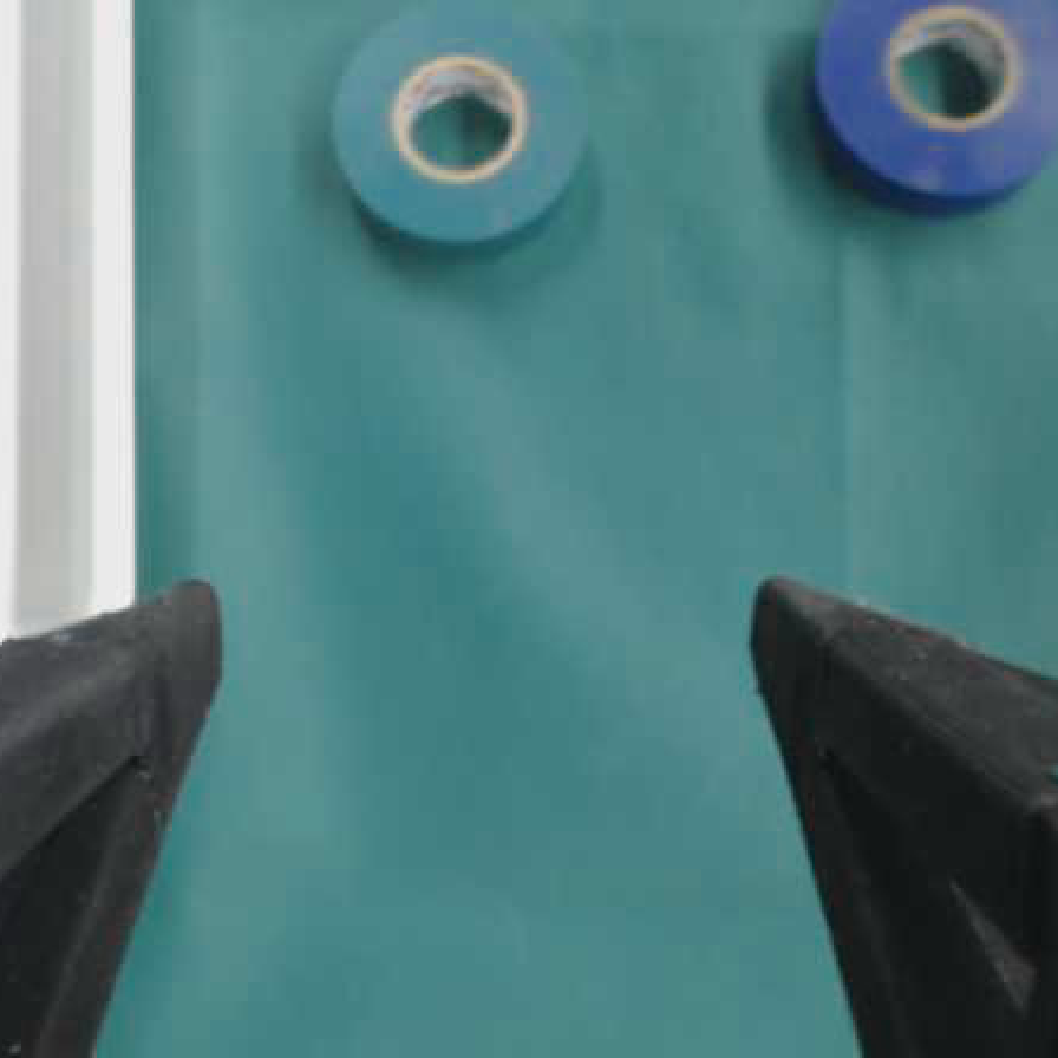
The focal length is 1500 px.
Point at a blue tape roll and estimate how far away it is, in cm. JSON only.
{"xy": [440, 53], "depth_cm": 43.1}
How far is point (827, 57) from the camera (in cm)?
42.5
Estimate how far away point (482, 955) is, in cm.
40.6
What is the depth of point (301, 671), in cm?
41.8
